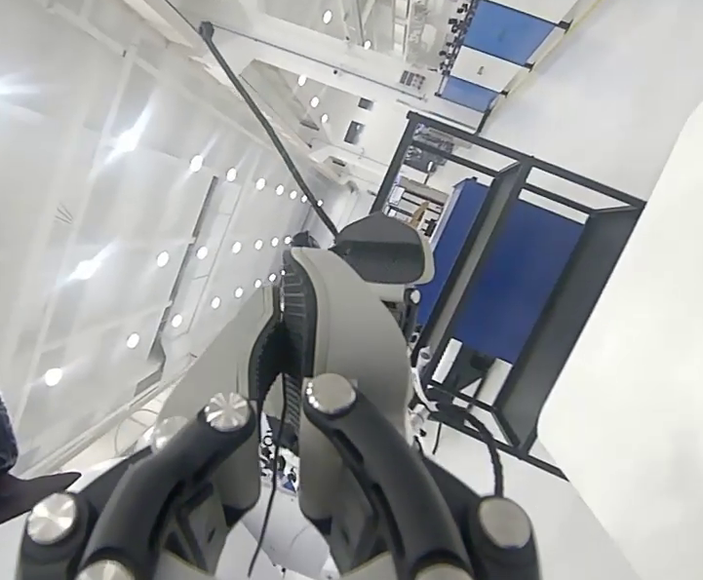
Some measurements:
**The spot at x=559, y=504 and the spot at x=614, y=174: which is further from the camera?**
I think the spot at x=614, y=174.

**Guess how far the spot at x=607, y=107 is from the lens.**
3.10 metres, roughly.

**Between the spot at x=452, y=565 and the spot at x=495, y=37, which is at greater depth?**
The spot at x=495, y=37 lies farther out.

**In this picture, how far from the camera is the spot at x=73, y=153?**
3.88 metres, roughly.

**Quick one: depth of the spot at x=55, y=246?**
Estimated at 4.07 metres.

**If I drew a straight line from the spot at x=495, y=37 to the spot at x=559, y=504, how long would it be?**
Best guess: 4.36 metres.

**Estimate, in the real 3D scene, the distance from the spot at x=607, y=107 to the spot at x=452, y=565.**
Straight line: 3.60 metres.

